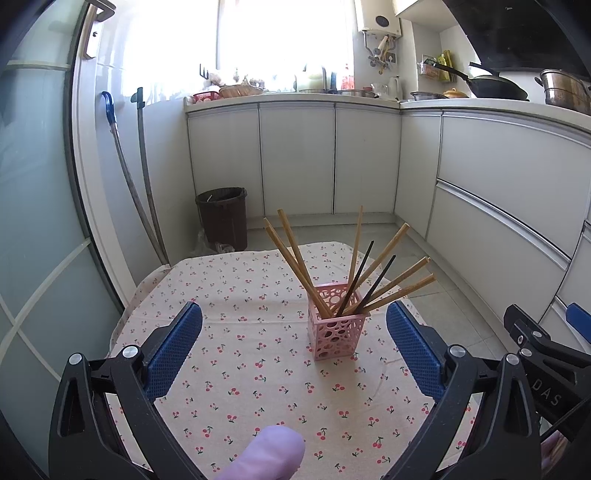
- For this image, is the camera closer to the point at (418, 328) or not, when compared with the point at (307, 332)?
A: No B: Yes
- B
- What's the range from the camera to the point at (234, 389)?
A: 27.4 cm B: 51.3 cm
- A
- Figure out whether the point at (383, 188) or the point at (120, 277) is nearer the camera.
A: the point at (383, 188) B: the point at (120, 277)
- B
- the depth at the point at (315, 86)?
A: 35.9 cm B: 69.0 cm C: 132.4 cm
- C
